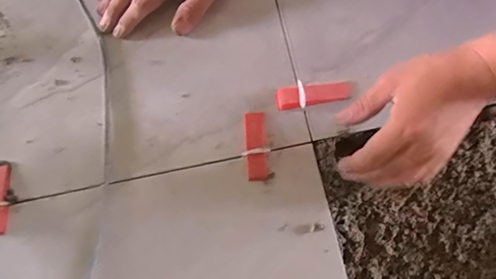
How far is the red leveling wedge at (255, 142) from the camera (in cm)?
41.2
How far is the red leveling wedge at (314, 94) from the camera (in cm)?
42.7
